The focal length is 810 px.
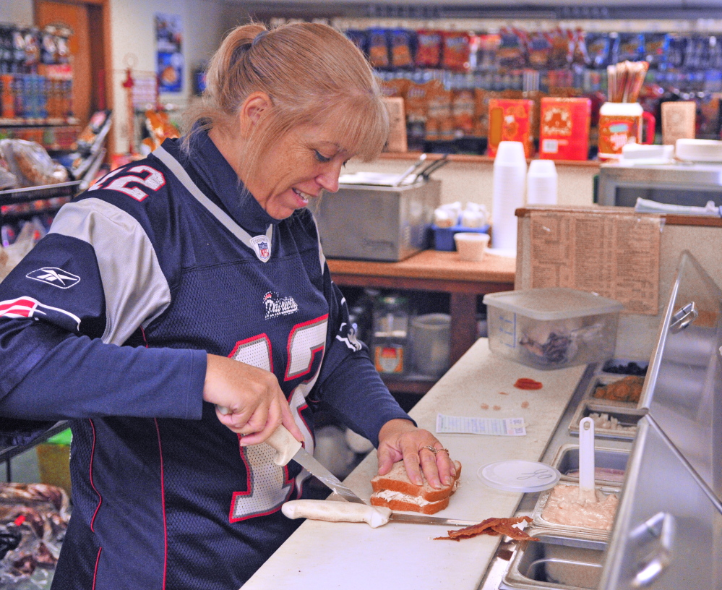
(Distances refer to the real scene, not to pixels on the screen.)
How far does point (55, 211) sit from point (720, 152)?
2965 millimetres

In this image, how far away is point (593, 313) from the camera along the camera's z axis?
2281 mm

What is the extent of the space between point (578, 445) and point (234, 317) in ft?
2.78

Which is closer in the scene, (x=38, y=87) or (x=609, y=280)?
(x=609, y=280)

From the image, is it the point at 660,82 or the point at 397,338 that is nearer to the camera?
the point at 397,338

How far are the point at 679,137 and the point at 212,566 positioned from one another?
3166mm

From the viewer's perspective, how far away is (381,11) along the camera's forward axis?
874 cm

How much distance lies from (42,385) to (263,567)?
1.46 feet

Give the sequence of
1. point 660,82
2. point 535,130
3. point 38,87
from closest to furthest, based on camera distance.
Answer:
1. point 535,130
2. point 38,87
3. point 660,82

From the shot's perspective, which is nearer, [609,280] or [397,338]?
[609,280]

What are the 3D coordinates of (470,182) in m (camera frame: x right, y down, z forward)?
(0.56, -0.58, 4.16)

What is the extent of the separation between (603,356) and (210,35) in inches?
337

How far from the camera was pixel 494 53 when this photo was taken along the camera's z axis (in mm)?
7406

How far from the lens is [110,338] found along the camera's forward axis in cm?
131

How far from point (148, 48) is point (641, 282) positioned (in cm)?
719

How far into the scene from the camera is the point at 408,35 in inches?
303

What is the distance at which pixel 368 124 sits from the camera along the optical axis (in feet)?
4.72

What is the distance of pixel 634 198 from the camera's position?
9.11 ft

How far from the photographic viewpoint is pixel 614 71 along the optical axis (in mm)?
3672

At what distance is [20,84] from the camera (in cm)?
587

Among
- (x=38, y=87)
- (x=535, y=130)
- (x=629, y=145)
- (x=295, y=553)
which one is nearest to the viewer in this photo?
(x=295, y=553)

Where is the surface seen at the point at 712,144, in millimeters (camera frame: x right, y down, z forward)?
(1221, -521, 2822)

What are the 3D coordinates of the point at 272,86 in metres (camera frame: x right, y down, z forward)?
(-0.15, -0.36, 1.39)
